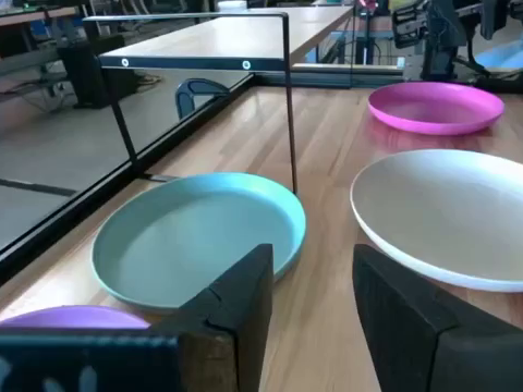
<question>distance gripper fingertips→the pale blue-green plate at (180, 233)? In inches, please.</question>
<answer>Around 10.1 inches to the pale blue-green plate at (180, 233).</answer>
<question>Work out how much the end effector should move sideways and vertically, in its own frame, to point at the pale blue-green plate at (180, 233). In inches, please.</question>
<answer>In gripper coordinates, pointing the fingers straight at the pale blue-green plate at (180, 233) calls for a shift of 4.4 inches to the left and 3.6 inches down.</answer>
